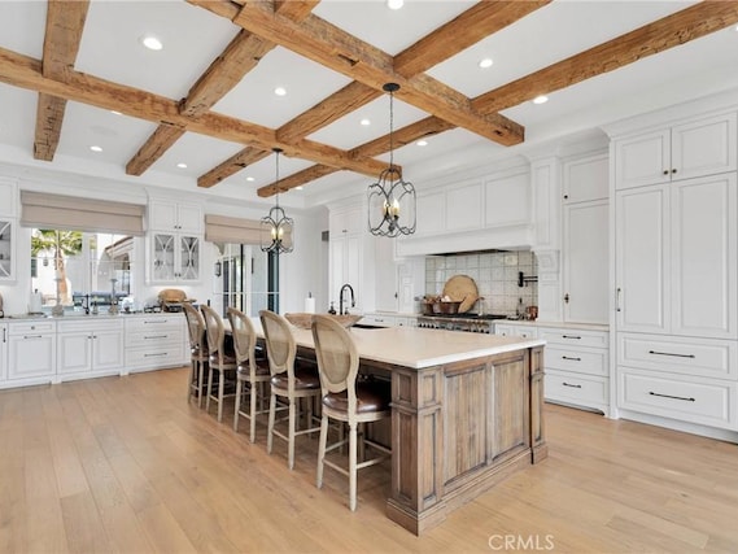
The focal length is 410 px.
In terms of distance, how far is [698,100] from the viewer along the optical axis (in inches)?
129

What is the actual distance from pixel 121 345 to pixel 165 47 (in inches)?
165

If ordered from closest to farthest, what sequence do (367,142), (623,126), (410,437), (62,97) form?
(410,437)
(62,97)
(623,126)
(367,142)

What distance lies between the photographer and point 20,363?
15.5 ft

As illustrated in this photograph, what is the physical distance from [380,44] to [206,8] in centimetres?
113

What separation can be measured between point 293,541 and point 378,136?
3759mm

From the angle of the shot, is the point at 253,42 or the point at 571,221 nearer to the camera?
the point at 253,42

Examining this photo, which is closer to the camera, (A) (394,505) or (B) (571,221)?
(A) (394,505)

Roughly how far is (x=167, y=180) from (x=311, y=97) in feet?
10.9

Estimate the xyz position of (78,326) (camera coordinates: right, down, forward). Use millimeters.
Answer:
(-3733, 631, 5122)

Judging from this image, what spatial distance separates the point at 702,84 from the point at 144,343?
6.61 metres

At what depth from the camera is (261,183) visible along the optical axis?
250 inches

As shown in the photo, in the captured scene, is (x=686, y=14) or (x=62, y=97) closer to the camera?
(x=686, y=14)

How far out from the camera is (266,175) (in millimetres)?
5909

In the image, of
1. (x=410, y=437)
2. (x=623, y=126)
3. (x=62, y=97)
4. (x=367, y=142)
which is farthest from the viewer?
(x=367, y=142)

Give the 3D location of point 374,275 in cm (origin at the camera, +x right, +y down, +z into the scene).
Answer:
(7, -2, 628)

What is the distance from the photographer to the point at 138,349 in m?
5.57

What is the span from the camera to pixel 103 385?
4.81 metres

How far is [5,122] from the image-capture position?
12.7 ft

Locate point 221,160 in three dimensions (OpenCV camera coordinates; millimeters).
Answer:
(-1894, -1494, 5173)

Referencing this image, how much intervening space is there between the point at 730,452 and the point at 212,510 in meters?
3.54

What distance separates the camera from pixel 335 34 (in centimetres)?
251

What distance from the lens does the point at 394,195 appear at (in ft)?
19.6
